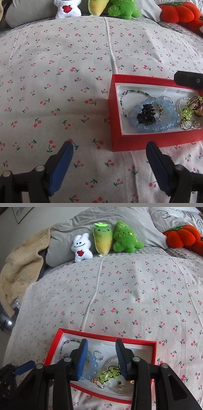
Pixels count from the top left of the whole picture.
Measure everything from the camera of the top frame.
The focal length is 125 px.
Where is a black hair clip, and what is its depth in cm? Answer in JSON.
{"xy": [147, 114], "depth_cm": 13.8}
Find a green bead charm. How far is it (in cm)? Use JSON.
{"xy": [187, 113], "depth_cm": 16.3}
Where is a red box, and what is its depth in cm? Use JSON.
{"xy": [168, 139], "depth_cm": 14.2}
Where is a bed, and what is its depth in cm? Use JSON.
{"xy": [73, 65], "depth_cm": 23.9}
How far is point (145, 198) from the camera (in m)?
0.128
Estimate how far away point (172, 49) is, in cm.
33.3
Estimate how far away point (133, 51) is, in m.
0.295
